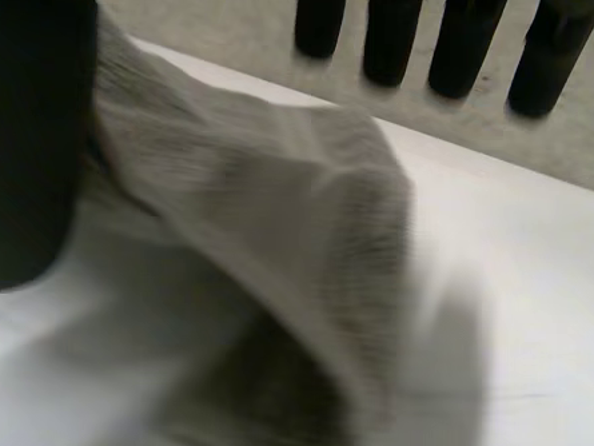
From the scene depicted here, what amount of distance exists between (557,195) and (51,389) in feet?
1.580

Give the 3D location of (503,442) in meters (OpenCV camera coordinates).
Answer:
(0.102, 0.108, 0.254)

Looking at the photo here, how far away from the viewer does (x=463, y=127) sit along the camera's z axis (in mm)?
600

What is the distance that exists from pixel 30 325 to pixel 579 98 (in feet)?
1.817

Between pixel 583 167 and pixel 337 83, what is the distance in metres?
0.295

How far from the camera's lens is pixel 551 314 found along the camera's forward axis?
13.83 inches

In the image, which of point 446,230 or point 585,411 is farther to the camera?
point 446,230

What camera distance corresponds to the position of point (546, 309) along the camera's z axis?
35.6 centimetres

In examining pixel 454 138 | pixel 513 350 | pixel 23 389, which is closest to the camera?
pixel 23 389

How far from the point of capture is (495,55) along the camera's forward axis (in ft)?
1.858

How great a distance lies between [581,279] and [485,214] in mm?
93

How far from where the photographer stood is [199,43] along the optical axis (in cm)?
67.6

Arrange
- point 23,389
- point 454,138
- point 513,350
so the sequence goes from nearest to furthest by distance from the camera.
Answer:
point 23,389
point 513,350
point 454,138

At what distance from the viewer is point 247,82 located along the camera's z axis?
2.109 feet

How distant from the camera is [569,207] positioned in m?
0.503

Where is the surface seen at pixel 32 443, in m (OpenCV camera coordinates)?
(-0.103, 0.087, 0.204)

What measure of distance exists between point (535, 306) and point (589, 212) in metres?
0.204

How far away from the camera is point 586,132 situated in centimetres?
56.0

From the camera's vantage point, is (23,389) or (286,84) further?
(286,84)

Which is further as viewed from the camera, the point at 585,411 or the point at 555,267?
the point at 555,267

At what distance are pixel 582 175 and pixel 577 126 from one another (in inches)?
2.18

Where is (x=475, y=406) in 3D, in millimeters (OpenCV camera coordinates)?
(93, 96, 269)

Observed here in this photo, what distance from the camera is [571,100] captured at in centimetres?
55.6
